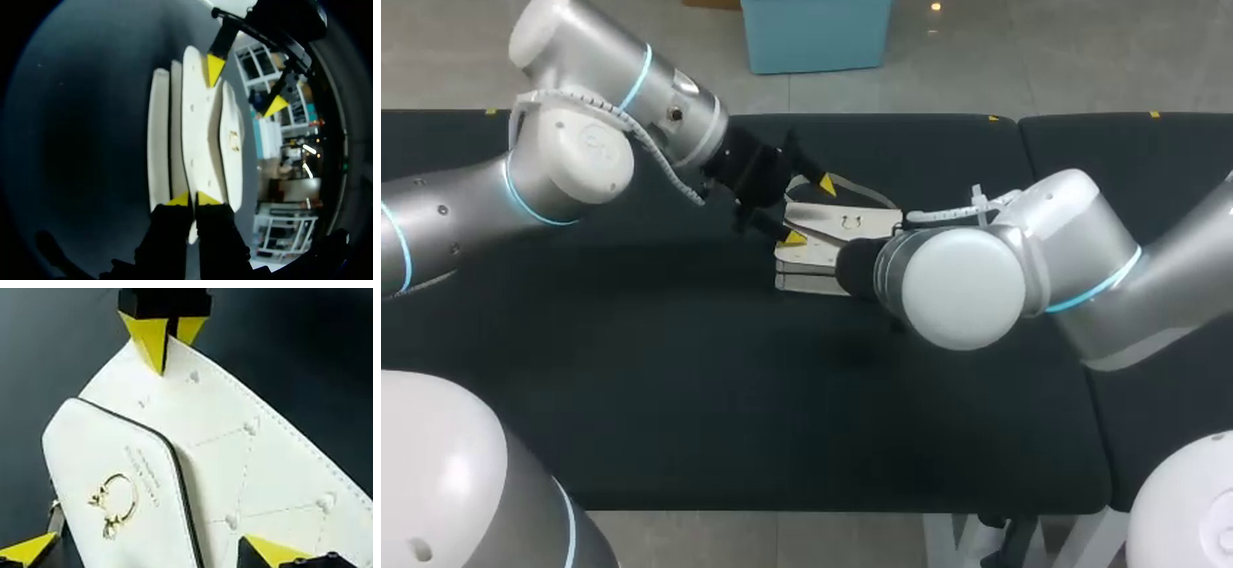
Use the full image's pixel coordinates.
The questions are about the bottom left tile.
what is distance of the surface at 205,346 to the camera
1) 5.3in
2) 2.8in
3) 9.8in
3
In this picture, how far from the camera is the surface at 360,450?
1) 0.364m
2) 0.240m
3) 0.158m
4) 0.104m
3
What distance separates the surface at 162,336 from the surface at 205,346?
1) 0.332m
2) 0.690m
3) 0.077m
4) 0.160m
3
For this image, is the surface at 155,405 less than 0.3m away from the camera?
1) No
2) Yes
2
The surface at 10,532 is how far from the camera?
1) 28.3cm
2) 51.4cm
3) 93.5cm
1
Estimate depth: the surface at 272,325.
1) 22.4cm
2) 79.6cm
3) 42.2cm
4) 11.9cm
1
